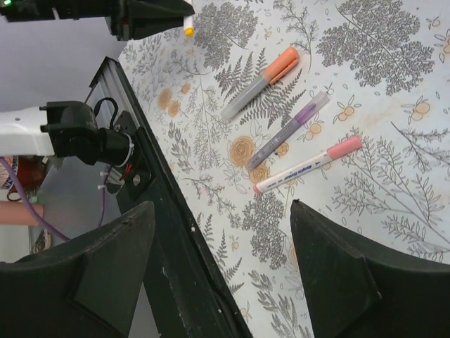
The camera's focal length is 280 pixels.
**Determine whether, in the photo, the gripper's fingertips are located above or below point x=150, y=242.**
above

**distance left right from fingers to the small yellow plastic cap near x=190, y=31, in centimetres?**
4.4 left

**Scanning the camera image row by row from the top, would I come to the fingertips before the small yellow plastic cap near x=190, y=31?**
no

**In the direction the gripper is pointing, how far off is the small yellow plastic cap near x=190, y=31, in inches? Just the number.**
11.0

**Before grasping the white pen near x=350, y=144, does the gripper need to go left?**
no

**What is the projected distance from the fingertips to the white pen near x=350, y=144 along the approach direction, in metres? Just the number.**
0.106

